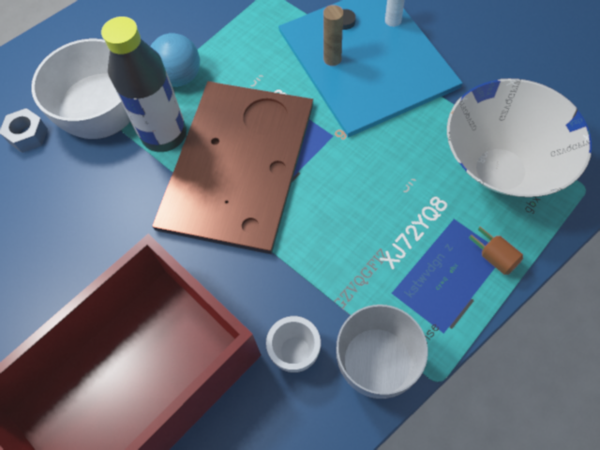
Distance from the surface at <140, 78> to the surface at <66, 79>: 18.0 centimetres
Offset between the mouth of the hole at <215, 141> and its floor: 0.7 centimetres
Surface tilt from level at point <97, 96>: 0°
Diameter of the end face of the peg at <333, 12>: 2.1 centimetres
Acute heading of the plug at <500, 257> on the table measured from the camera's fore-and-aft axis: 38°
